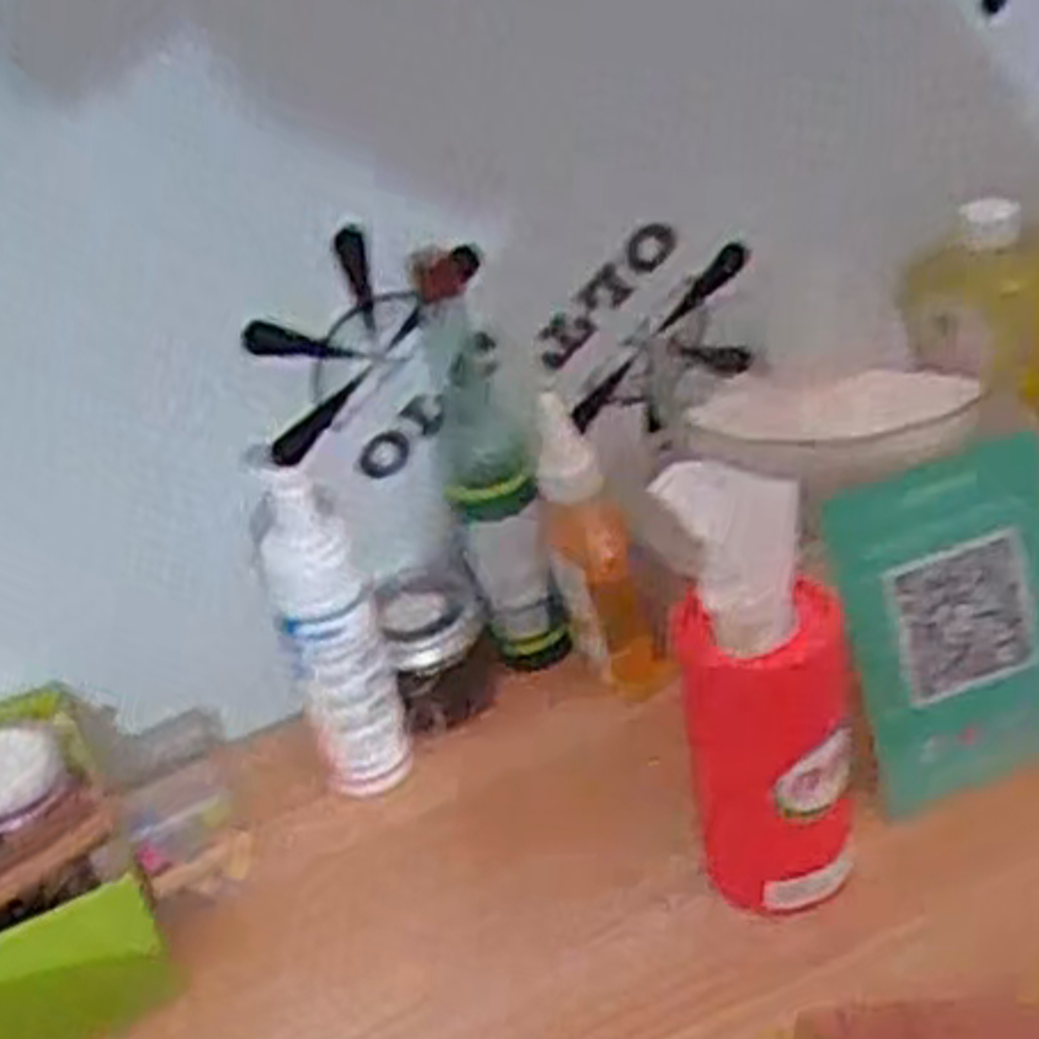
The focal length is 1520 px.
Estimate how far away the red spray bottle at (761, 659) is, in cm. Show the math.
Endpoints: (730, 465), (800, 911)
Real size ≈ 19.4 cm
Size in pixels = √((800 - 730)² + (911 - 465)²) = 451 px
Depth = focal length · real size / size in pixels = 1520 · 19.4 / 451 = 65.4 cm
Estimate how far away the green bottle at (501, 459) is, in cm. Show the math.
Endpoints: (451, 248), (524, 671)
Real size ≈ 22.8 cm
Size in pixels = √((524 - 451)² + (671 - 248)²) = 429 px
Depth = focal length · real size / size in pixels = 1520 · 22.8 / 429 = 80.8 cm
